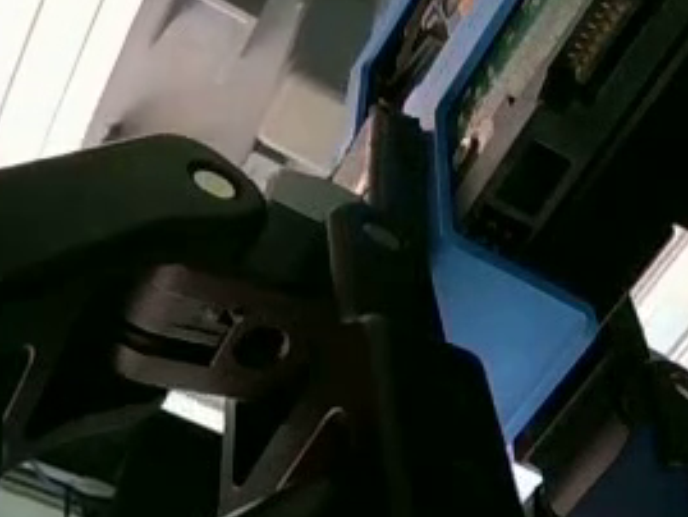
Q: farther from camera: pixel 113,367 or pixel 630,354?
A: Pixel 630,354.
Q: I want to know how far pixel 461,239 is from the camera. Give it in m.
A: Roughly 0.131 m.
Q: What depth does the camera see pixel 83,124 at (m)?
A: Roughly 0.489 m.
Q: How long would a straight line from pixel 630,354 to pixel 681,85 be (m)?
A: Roughly 0.035 m.
Q: What's the as-the-crow-flies distance from pixel 461,239 to pixel 344,70 (m)?
A: Roughly 0.219 m.
Q: Pixel 344,70: more than 0.4 m from the lens or not? True or false?
A: False.
Q: Estimate, in the real 3D scene, the distance from pixel 113,367 to pixel 303,14. Give it in m.
A: Roughly 0.327 m.
